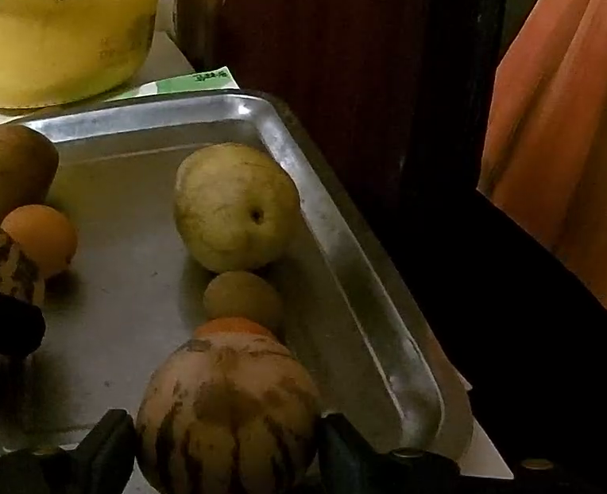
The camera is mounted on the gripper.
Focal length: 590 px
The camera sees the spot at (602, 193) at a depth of 0.393 metres.
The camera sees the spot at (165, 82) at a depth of 0.422 metres.
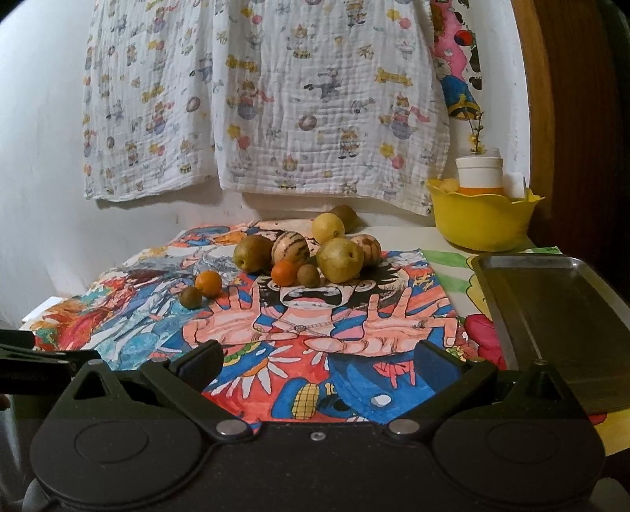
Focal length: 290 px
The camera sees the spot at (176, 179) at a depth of 0.596 metres.
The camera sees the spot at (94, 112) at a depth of 0.569 metres.
